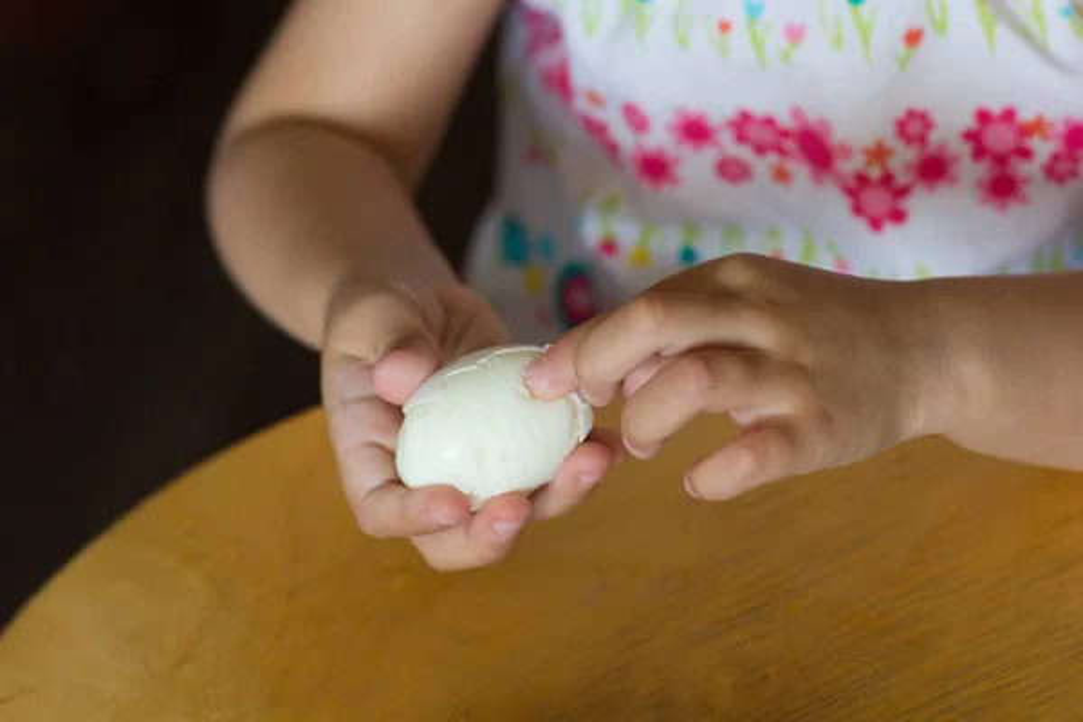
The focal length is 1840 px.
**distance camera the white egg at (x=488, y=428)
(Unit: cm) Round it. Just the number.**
49

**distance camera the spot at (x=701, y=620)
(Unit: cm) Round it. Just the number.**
48

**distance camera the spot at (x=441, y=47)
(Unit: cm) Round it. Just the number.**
62

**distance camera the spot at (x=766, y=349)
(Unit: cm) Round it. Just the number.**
45

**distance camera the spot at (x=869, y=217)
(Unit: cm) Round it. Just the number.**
61

